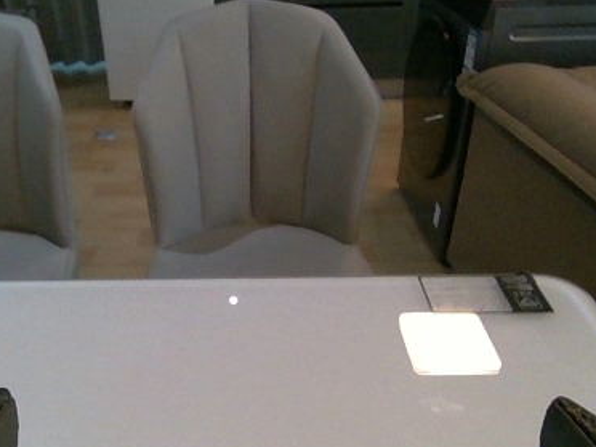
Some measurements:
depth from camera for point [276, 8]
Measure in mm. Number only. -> 1212
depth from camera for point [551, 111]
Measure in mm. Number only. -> 1482
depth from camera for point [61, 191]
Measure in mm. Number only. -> 1318
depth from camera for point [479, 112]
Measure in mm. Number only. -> 1842
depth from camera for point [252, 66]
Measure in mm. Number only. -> 1250
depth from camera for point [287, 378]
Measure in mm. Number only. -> 622
